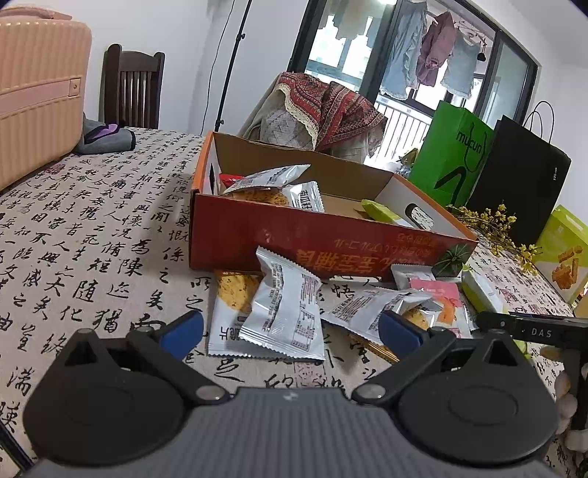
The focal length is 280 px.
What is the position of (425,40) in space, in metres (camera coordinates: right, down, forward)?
(1.389, -2.129, 2.014)

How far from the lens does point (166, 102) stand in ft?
3.756

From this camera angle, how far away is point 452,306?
0.240m

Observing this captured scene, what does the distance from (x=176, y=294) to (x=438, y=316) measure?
0.750 feet

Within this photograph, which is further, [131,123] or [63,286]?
[131,123]

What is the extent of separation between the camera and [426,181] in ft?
2.003

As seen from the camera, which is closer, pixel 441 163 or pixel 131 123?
pixel 441 163

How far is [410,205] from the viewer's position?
1.351ft

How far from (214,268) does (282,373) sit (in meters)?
0.104

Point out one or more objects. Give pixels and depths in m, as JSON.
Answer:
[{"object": "counter", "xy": [92, 249], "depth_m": 0.197}, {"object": "silver snack packet", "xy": [284, 307], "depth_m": 0.179}, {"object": "red cardboard box", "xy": [312, 243], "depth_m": 0.226}]

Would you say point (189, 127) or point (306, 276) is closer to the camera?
point (306, 276)

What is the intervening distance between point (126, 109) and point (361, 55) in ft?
8.450

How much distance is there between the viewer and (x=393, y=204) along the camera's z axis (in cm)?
44.6

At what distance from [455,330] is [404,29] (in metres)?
2.874

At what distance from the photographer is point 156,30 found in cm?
72.3

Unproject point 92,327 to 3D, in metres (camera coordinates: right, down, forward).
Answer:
(-0.132, 0.055, 0.142)

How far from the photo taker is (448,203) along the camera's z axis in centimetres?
63.5

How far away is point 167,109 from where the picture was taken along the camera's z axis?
118.2 cm
